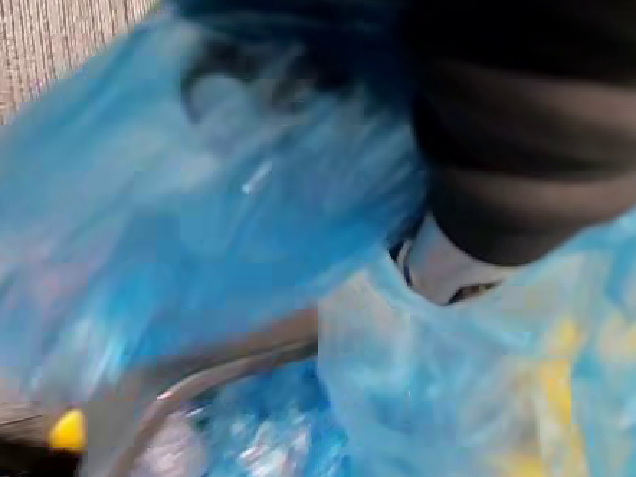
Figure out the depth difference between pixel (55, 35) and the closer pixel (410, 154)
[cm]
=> 45.4
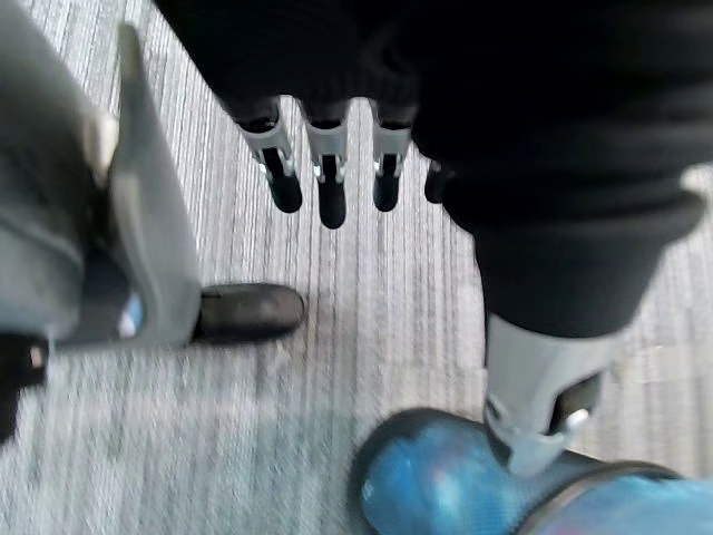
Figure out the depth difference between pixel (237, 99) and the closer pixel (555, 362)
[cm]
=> 2.0
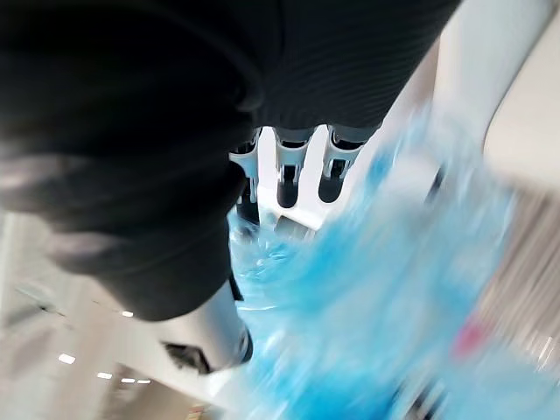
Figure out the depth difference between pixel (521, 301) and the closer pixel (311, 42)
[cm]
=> 71.9
